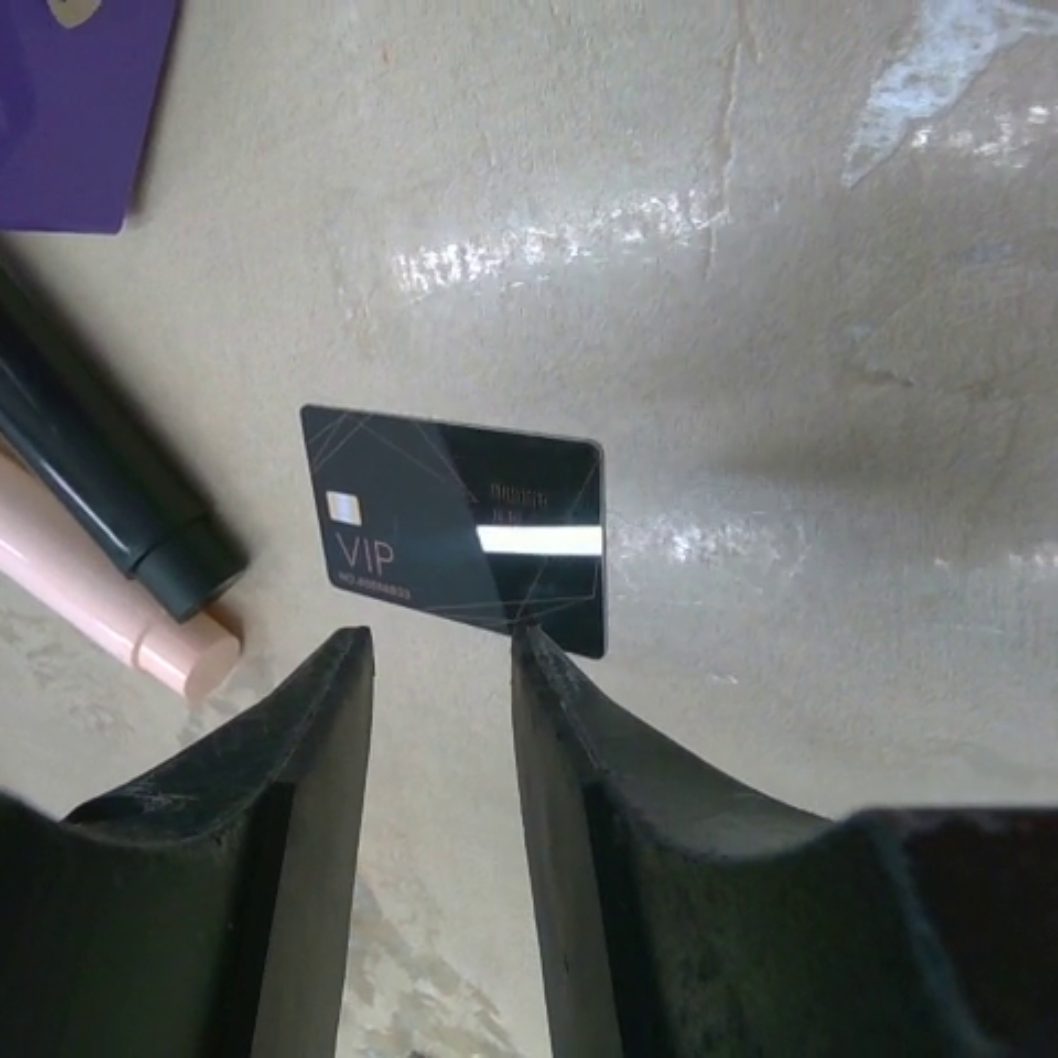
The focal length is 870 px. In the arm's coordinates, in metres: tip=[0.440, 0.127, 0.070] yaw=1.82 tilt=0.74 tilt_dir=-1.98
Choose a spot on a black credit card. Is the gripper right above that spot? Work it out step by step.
Black credit card: pixel (459, 523)
Spot straight below the gripper: (586, 536)
Offset right in the image ≈ -0.033 m
Offset up in the image ≈ -0.006 m
Image right, in the arm's axes = (cos(yaw), sin(yaw)) = (cos(1.82), sin(1.82)) = (-0.247, 0.969)
Image up, in the arm's axes = (-sin(yaw), cos(yaw)) = (-0.969, -0.247)
Move = offset right · image right + offset up · image up = -0.033 · (-0.247, 0.969) + (-0.006) · (-0.969, -0.247) = (0.014, -0.030) m
Goal = tip + move = (0.440, 0.127) + (0.014, -0.030) = (0.454, 0.097) m
Length of the move = √(0.014² + (-0.030)²) = 0.033 m
Lined up (within 0.02 m)? 0.033 ≥ 0.02, so no
